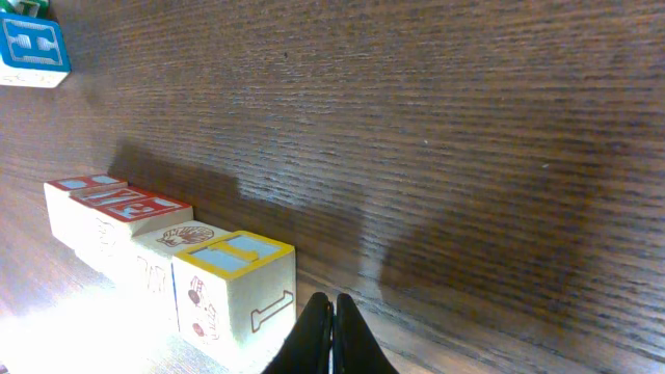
**what is distance of the spot at (388, 25) to the camera**
~8.4 centimeters.

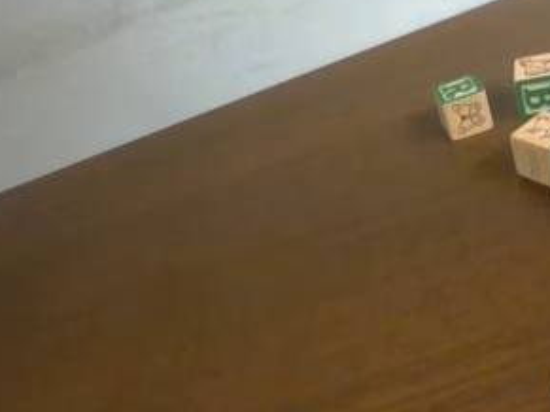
**what is distance of the spot at (205, 208) to the camera**
~48.1 centimeters.

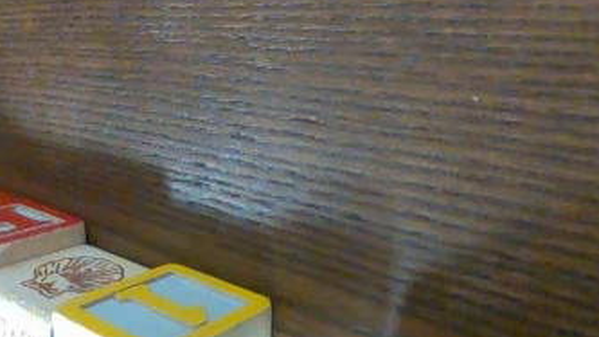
**what is distance of the spot at (238, 283) to the camera**
~11.8 centimeters.

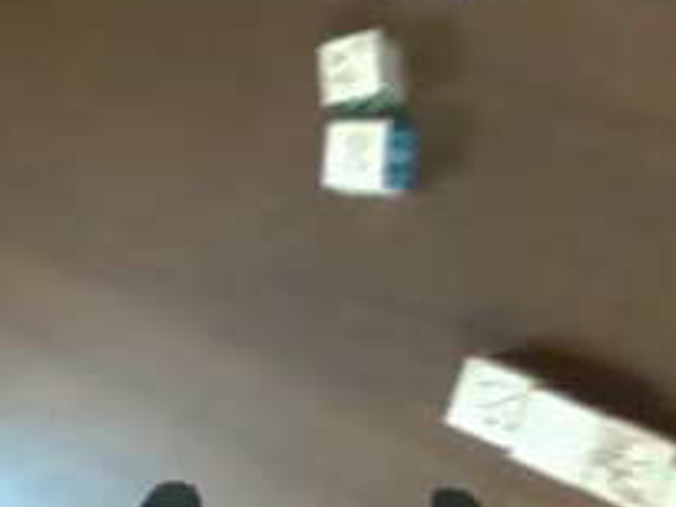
**what is distance of the spot at (342, 67) to the camera**
~50.8 centimeters.

